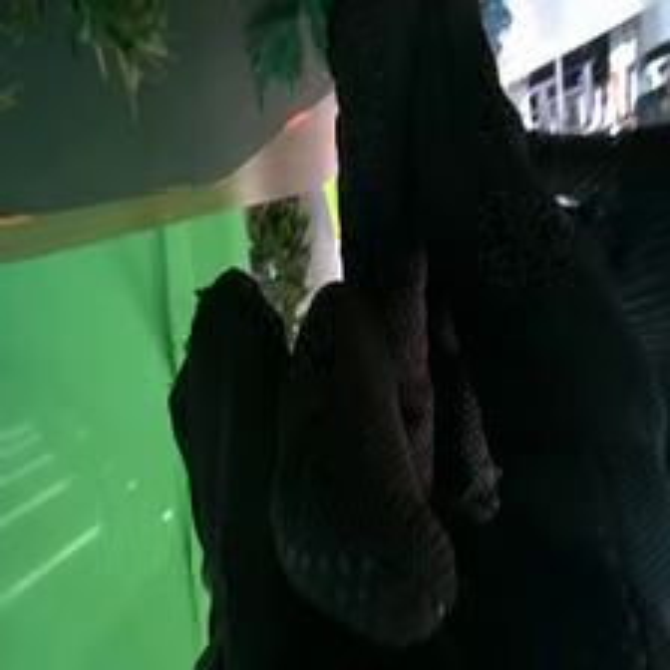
Of the point at column 204, row 103 and the point at column 103, row 31, the more remote from the camera is the point at column 204, row 103.
Looking at the point at column 151, row 34 and the point at column 225, row 43, the camera sits closer to the point at column 151, row 34.
Along the camera's viewing axis, the point at column 228, row 55 is 0.120 meters out.
The camera sees the point at column 198, row 85 at a depth of 0.129 meters.
In camera coordinates, the point at column 121, row 31 has a depth of 0.084 meters.
The vector from the point at column 103, row 31 to the point at column 198, row 85 has a length of 0.049 meters.
